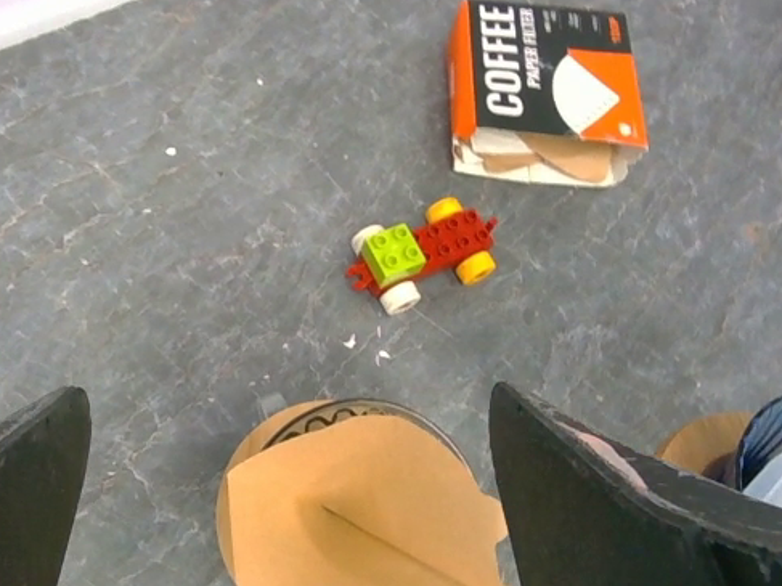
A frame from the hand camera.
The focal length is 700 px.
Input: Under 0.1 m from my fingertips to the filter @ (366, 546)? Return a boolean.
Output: False
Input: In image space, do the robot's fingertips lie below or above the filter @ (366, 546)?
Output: Above
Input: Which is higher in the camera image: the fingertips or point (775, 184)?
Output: Point (775, 184)
